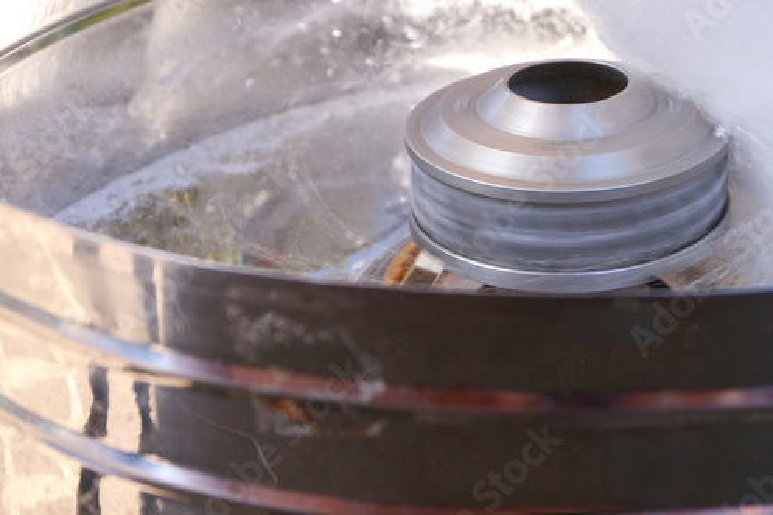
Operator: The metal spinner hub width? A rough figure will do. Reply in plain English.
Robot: The real-world width of the metal spinner hub is close to 5 inches.
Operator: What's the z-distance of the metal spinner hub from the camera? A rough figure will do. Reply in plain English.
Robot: Seen from the camera, the metal spinner hub lies at a depth of 35 inches.
